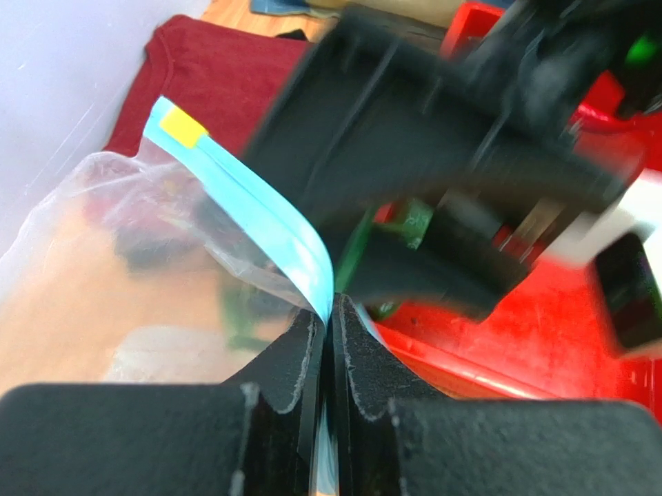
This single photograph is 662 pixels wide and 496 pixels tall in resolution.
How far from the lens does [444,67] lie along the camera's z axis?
13.5 centimetres

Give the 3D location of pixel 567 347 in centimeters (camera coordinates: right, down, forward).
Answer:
(20.6, 8.7, 38.7)

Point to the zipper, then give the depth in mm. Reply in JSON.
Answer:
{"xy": [267, 218], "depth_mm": 128}

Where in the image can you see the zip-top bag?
[71,258]

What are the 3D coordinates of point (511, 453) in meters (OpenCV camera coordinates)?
(0.012, 0.014, 0.030)

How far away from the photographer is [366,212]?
13.9 cm

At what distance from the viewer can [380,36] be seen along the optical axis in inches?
5.52

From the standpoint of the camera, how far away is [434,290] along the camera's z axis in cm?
22.9

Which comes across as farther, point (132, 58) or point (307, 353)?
point (132, 58)

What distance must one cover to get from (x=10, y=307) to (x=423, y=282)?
1.100 ft

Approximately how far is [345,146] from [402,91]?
2.5 centimetres

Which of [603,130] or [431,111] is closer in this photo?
[431,111]

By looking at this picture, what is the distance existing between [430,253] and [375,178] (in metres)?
0.108

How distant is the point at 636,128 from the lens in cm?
53.8

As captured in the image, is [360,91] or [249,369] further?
[360,91]

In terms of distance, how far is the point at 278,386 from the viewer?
7.7 centimetres

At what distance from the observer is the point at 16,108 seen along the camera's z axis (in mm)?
332

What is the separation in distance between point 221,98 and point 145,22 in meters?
0.122

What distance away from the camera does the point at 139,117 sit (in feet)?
1.420
